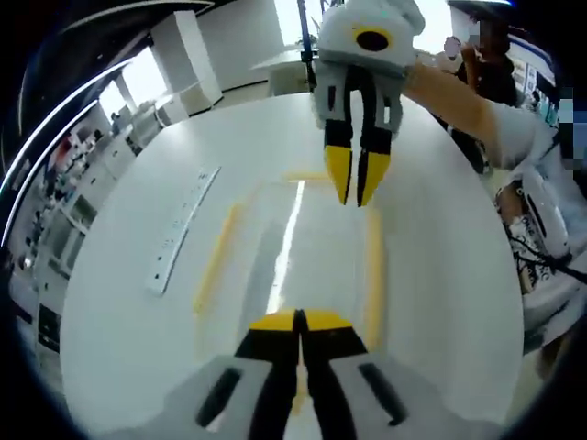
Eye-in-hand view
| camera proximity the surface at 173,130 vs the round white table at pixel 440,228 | The round white table at pixel 440,228 |
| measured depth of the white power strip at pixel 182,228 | 30 centimeters |
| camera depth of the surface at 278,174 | 34 centimeters |
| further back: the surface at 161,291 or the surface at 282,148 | The surface at 282,148 |
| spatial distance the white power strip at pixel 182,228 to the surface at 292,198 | 21 centimeters |
